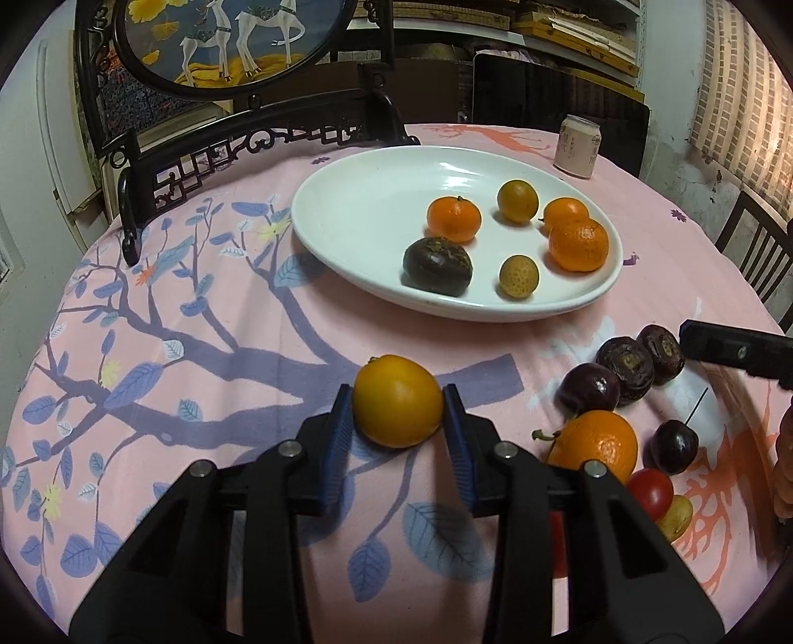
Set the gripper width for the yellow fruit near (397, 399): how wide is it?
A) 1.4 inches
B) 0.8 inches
A)

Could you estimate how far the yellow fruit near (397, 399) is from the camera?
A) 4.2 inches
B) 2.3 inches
A)

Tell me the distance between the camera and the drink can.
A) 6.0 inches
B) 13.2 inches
B)

